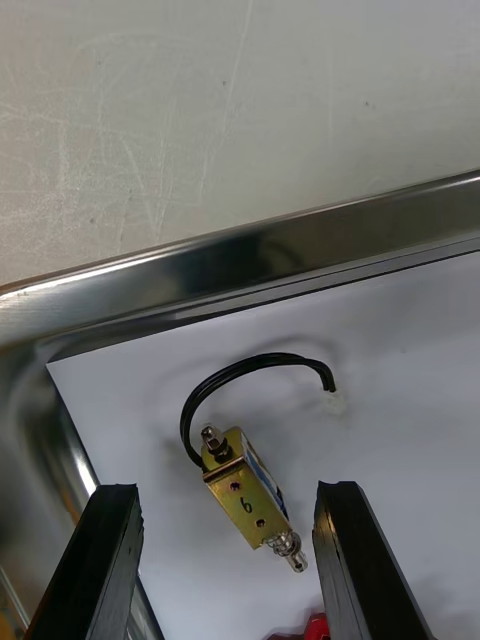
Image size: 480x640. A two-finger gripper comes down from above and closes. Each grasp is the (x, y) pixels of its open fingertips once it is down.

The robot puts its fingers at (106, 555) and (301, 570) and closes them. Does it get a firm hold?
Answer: No

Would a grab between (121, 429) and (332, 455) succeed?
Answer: Yes

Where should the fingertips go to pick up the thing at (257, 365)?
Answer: [[251, 324], [253, 567]]

